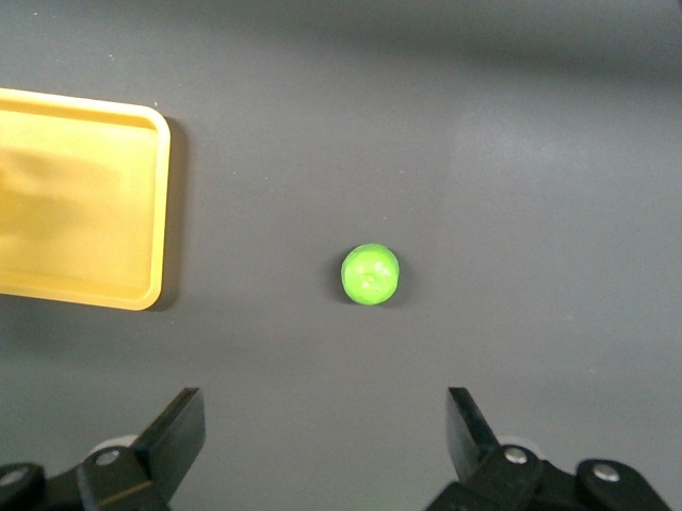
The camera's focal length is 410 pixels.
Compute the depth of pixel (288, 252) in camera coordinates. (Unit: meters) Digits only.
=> 0.558
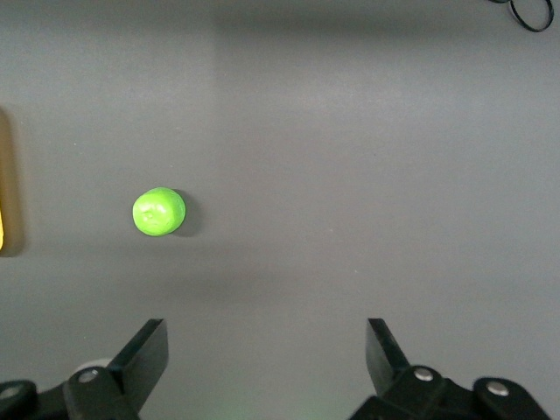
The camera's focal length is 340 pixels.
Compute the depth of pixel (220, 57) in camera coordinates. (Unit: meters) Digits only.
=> 0.533
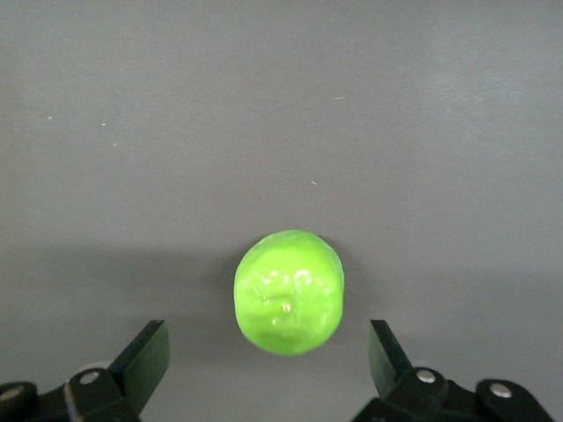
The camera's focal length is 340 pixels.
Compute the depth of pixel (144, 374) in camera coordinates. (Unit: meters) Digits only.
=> 0.127
